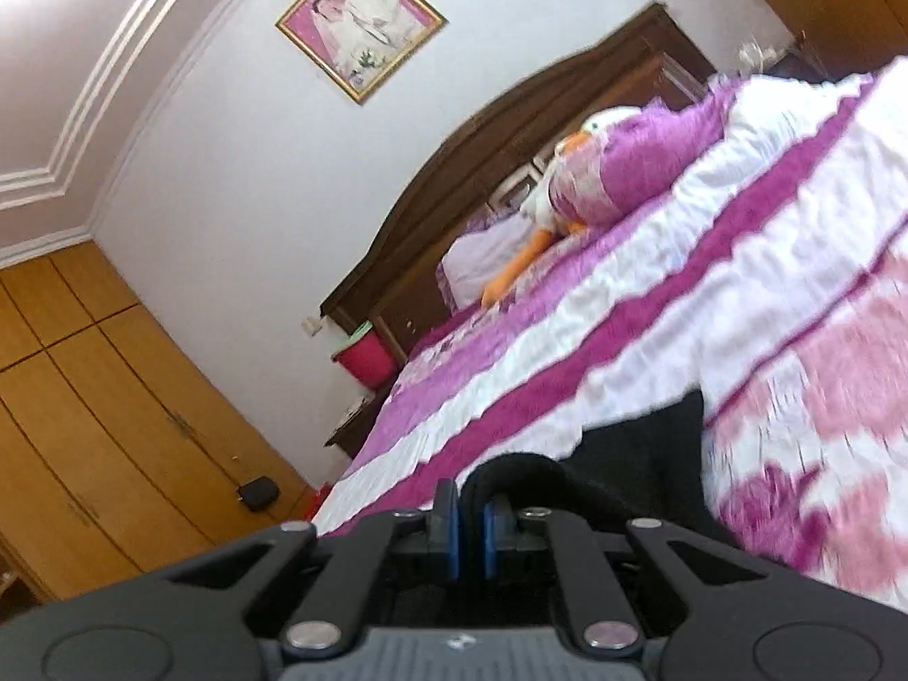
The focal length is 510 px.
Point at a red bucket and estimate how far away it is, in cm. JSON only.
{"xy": [362, 357], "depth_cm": 228.1}
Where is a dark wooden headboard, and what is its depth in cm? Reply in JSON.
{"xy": [647, 58], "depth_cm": 174.9}
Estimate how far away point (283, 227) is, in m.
2.364
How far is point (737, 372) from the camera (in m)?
0.358
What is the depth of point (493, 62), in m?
1.921
